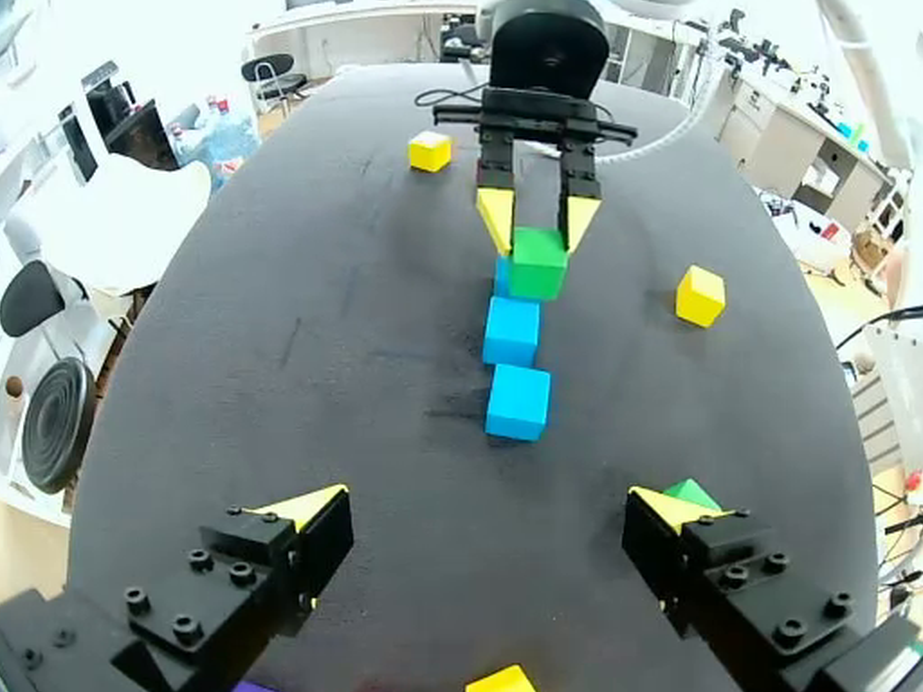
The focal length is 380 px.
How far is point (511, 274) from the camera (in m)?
0.208
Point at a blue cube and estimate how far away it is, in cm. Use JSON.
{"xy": [518, 399], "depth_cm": 19.4}
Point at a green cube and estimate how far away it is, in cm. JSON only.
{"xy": [538, 247], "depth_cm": 20.6}
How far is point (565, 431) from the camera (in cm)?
21.7
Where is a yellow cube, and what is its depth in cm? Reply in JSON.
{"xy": [703, 291], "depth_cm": 24.4}
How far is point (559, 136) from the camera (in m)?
0.220
